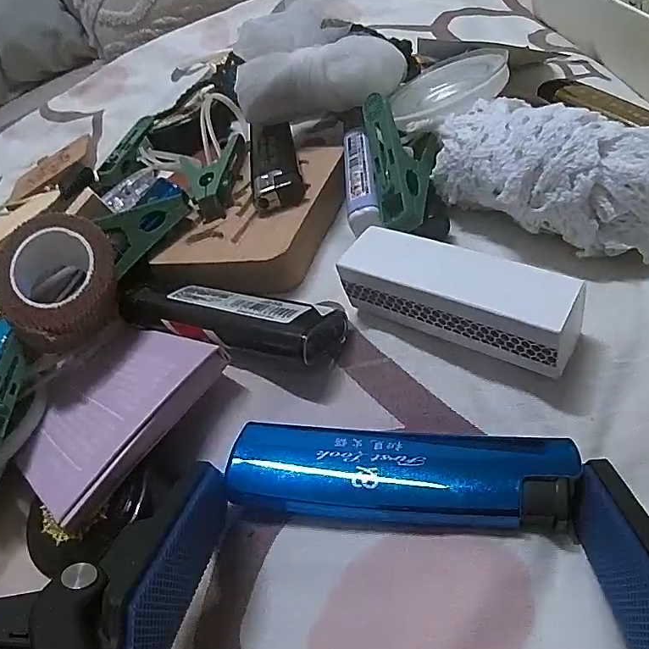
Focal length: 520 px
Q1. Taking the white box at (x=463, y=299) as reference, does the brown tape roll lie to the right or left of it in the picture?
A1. Left

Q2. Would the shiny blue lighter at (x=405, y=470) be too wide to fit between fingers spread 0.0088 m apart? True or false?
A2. True

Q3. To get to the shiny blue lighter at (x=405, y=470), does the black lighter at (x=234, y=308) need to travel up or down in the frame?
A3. Down

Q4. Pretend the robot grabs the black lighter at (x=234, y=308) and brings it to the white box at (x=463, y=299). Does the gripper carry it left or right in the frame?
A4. Right

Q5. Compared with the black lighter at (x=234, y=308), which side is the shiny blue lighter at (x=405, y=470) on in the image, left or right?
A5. Right

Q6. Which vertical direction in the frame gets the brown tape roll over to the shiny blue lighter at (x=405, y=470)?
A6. Down

